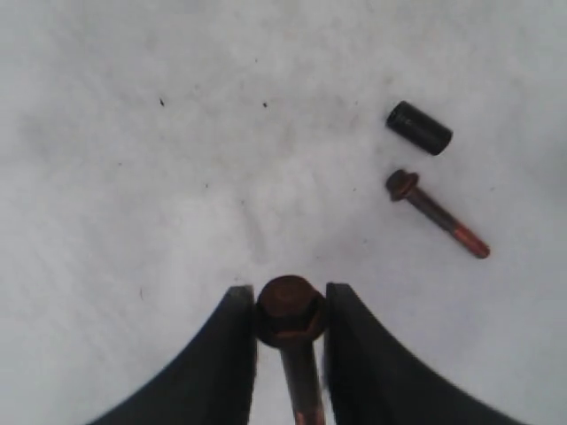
1. How far does the camera sit from point x=5, y=307? Use centimeters.
20.3
2. How far does the camera sit from the sleeve at x=418, y=128? Use centimeters.
21.2
3. How far does the camera sit from point x=531, y=229? Use centimeters.
23.8
4. How far does the camera sit from the copper bolt at x=292, y=332? Use centimeters.
10.6
5. How far does the camera sit from point x=15, y=371? Use centimeters.
20.6
